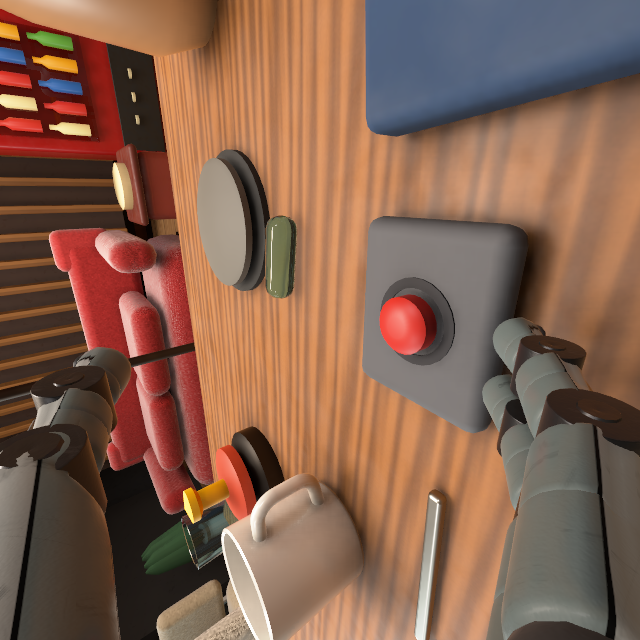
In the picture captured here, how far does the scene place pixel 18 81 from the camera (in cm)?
203.4

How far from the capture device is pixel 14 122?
2069 millimetres

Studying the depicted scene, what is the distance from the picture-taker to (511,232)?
0.127 m

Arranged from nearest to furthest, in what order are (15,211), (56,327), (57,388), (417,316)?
1. (57,388)
2. (417,316)
3. (15,211)
4. (56,327)

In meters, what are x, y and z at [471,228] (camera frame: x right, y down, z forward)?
(0.061, -0.037, 0.138)

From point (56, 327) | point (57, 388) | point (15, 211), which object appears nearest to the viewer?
point (57, 388)

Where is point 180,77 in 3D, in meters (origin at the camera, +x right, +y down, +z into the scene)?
(-0.158, -0.275, 0.387)

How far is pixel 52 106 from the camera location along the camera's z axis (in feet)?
7.096

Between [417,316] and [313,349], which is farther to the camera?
[313,349]

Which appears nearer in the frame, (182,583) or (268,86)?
(268,86)

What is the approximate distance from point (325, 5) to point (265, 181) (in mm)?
122

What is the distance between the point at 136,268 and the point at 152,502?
4.158 m

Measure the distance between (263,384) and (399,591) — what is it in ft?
0.721

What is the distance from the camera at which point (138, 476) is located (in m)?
4.902

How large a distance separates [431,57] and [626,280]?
10.4 centimetres

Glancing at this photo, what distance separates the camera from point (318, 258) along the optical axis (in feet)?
0.821

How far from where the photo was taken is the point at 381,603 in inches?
11.07

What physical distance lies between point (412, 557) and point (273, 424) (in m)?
0.193

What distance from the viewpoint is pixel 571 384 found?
0.077m

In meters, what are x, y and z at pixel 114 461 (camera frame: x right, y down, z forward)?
(-1.831, 1.261, 3.046)

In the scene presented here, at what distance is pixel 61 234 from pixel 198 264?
8.425 feet

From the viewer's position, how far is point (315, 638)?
420mm

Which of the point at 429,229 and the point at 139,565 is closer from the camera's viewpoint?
the point at 429,229
